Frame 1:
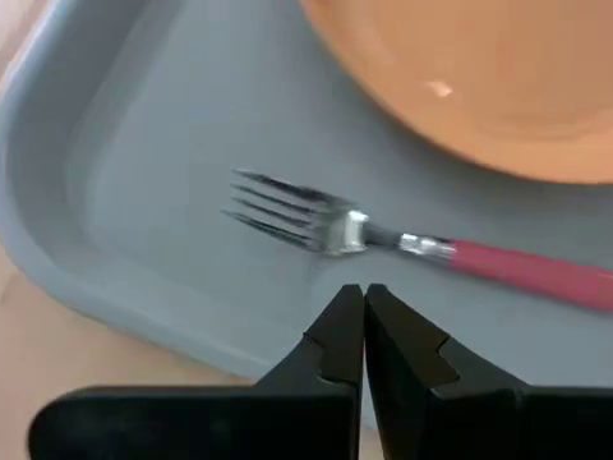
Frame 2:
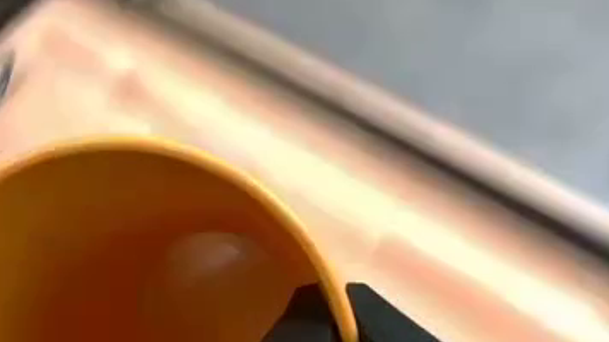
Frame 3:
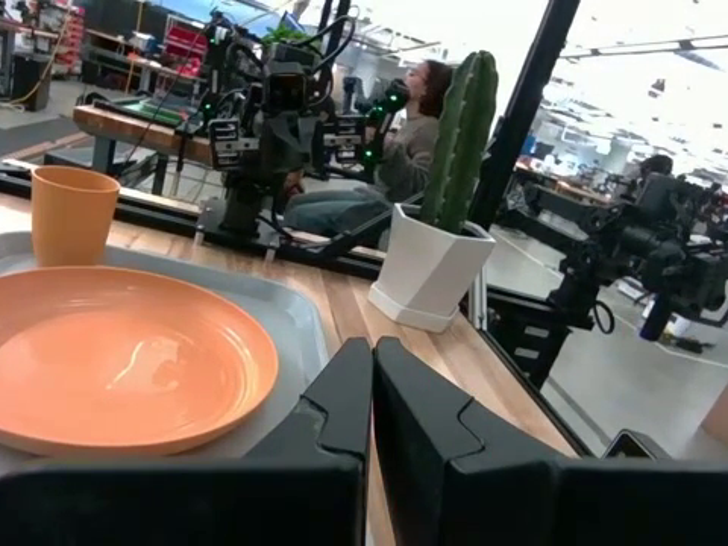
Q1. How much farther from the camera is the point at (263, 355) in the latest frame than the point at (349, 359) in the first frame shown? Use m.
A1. 0.360

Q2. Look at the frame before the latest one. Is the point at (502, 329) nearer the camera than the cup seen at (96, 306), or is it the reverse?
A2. cup seen at (96, 306)

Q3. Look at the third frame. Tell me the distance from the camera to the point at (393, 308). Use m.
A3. 0.677

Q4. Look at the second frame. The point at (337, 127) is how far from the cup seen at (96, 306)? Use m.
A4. 0.403

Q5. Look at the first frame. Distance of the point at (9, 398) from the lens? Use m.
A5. 0.176

